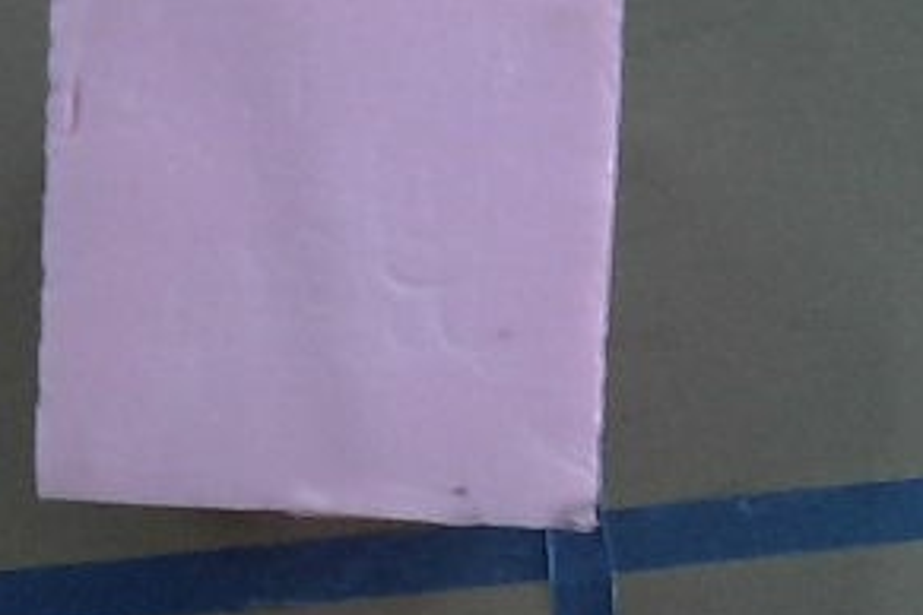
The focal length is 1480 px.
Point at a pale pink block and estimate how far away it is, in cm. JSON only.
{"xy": [328, 210], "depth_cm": 16.2}
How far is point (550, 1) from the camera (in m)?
0.162
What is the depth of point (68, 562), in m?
0.220
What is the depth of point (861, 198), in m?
0.223
